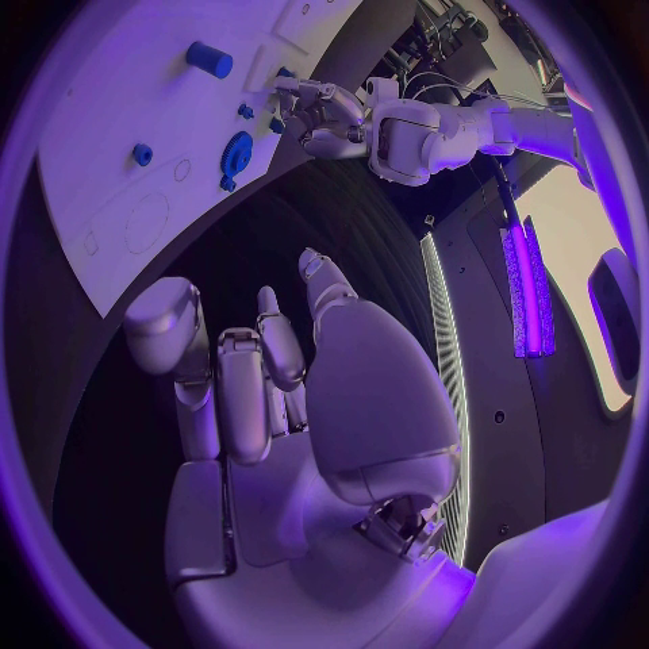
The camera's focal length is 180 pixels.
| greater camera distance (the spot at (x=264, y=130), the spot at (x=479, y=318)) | the spot at (x=479, y=318) |
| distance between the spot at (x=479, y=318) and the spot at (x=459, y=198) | 1.9 m |
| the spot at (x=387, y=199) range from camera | 2.3 m |
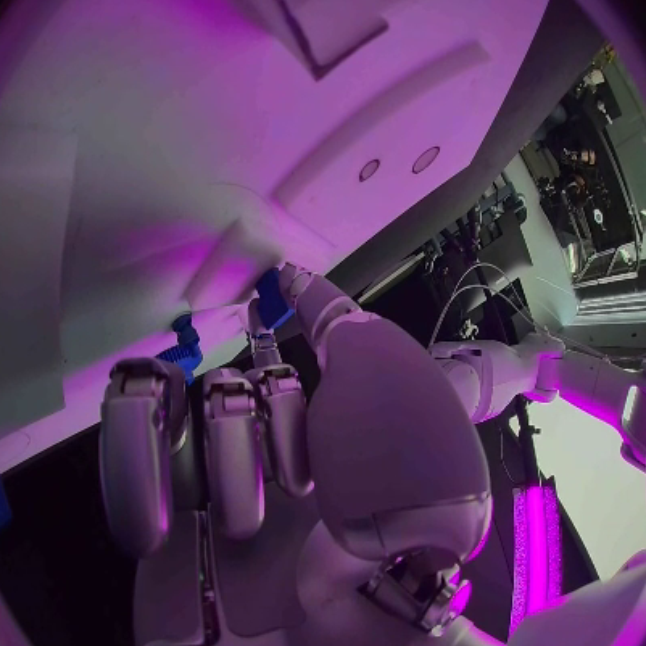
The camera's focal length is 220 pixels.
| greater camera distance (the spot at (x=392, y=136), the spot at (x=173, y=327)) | the spot at (x=173, y=327) |
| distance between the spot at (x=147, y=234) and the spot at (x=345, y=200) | 0.1 m |
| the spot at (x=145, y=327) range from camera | 0.1 m |
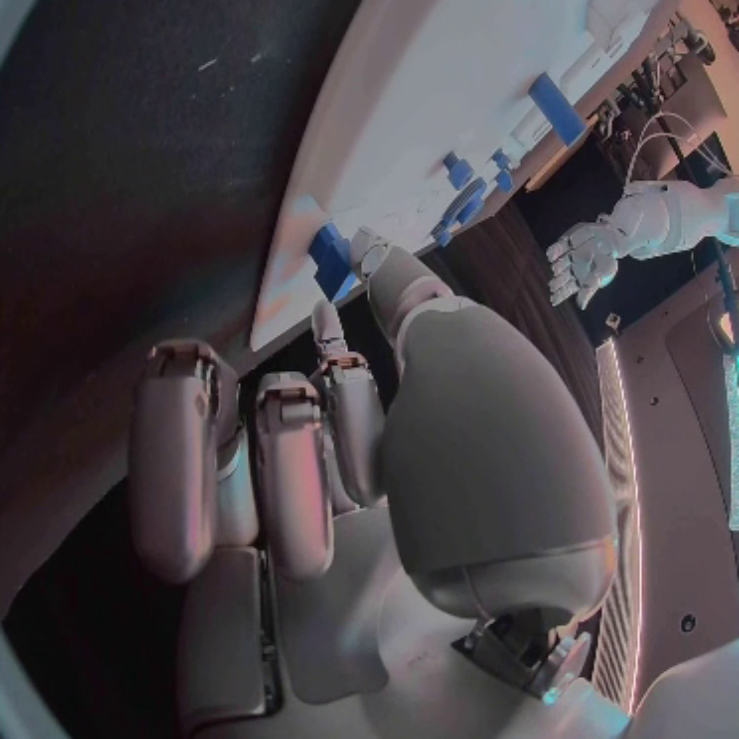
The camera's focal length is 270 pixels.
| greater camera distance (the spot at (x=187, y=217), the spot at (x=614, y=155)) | the spot at (x=614, y=155) |
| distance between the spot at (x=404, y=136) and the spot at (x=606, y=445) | 2.2 m |
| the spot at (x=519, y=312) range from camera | 1.2 m |
